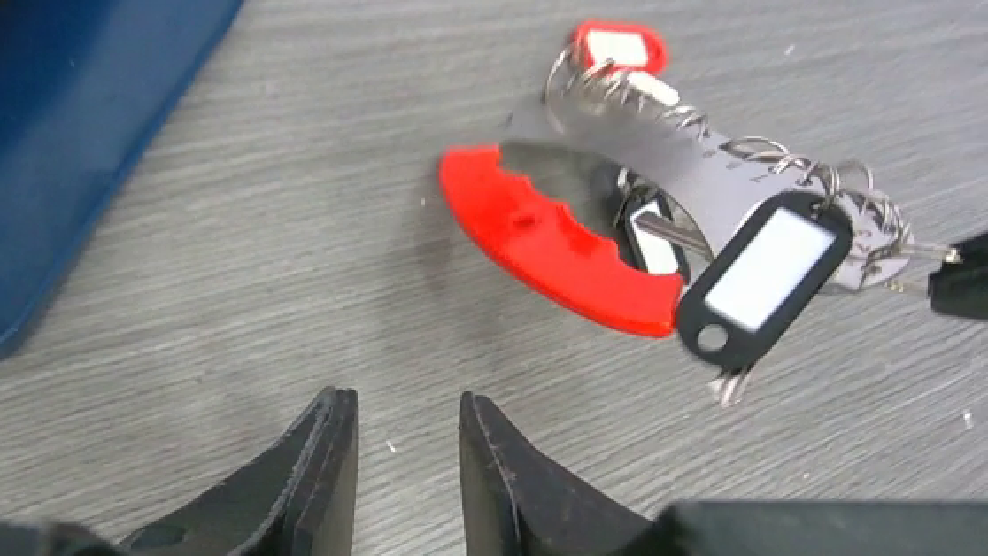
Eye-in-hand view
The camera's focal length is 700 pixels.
If the wrist camera rolled 180 degrees about its lens axis, on which side of the black tag at (753, 291) would the red handle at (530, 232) appear, right or left? right
Does moving the black tag at (753, 291) a short way to the left in the image take it farther from the red handle? no
